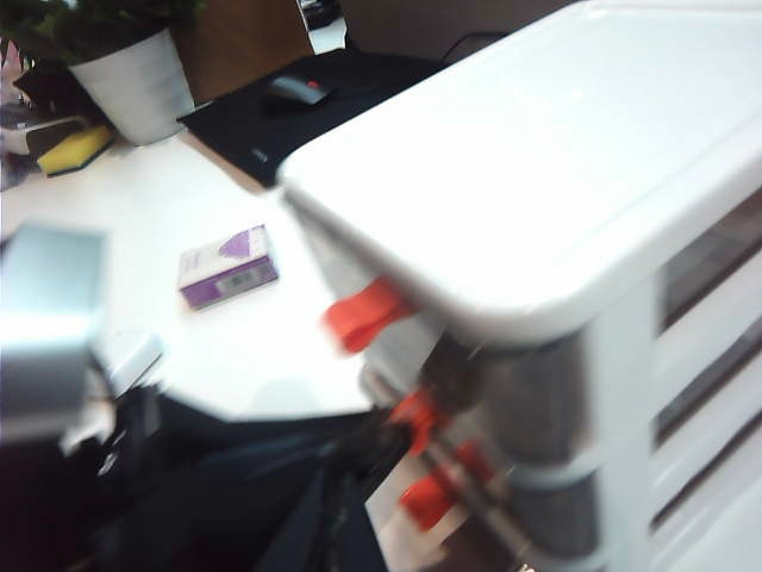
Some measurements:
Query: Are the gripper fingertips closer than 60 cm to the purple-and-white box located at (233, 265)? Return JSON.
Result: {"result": true}
